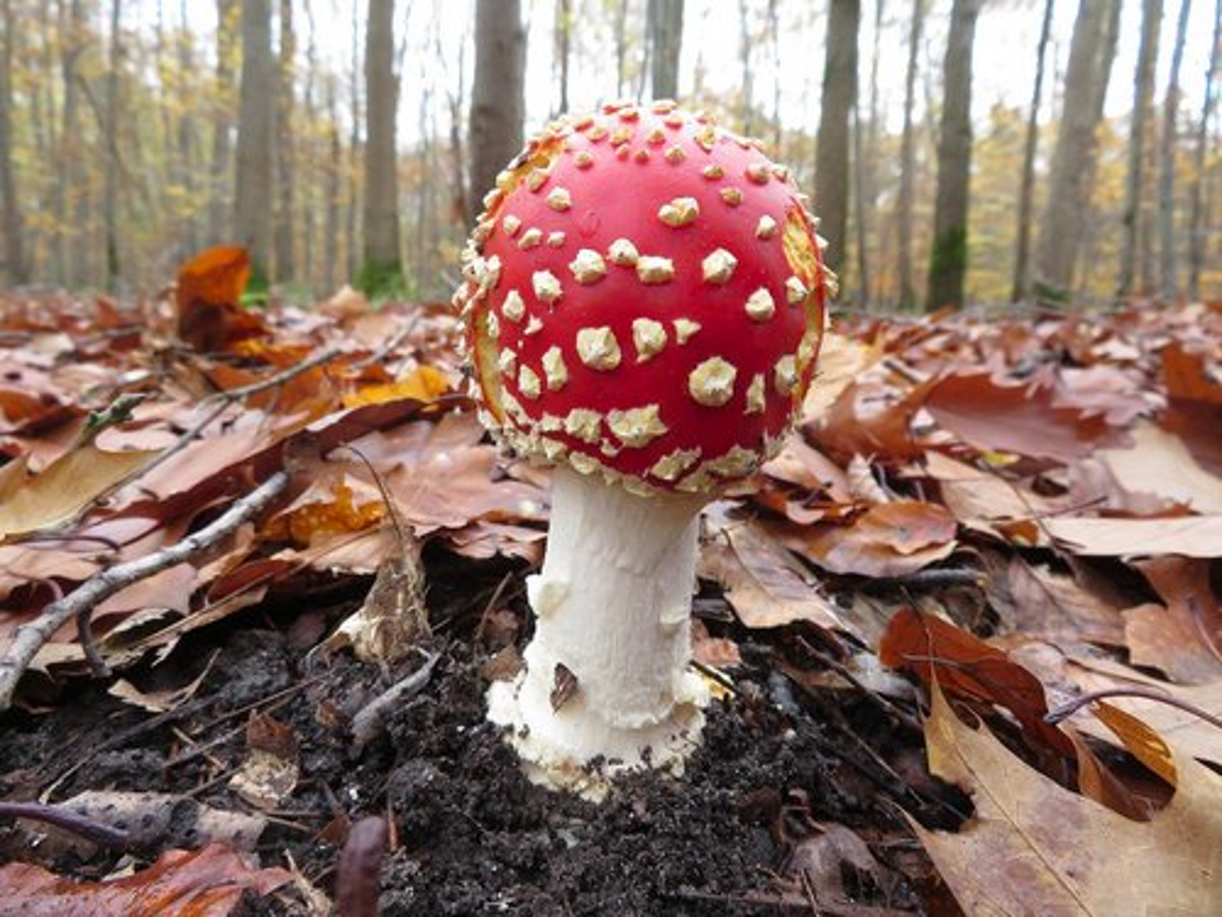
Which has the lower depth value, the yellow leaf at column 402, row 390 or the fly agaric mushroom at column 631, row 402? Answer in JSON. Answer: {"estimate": "fly agaric mushroom"}
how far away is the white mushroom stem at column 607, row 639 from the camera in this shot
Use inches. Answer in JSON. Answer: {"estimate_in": 9.6}
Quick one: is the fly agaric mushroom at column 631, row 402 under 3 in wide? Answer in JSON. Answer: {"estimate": true}
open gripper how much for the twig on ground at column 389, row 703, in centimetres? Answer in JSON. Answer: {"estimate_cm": 0.4}
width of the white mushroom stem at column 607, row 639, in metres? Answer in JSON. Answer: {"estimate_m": 0.029}
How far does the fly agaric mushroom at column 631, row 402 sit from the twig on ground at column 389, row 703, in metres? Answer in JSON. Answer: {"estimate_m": 0.081}
